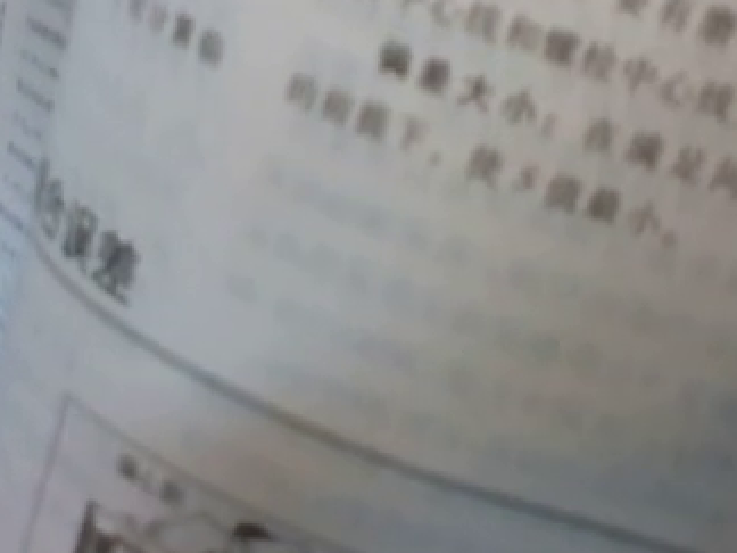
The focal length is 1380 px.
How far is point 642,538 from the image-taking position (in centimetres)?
11.8

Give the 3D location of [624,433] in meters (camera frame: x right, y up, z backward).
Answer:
(0.022, -0.013, -0.118)

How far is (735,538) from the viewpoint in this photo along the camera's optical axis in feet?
0.383

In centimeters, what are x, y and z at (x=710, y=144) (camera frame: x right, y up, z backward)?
(2.8, 1.1, -11.3)

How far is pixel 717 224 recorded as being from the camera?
11.4cm

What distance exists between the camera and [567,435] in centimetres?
11.9

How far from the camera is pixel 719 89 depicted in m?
0.113

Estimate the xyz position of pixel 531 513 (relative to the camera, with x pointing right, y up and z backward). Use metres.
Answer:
(0.014, -0.021, -0.121)

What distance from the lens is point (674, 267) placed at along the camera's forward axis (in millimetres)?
116

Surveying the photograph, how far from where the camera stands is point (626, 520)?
119 millimetres

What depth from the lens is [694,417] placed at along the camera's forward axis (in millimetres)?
117

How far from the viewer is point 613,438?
11.8cm
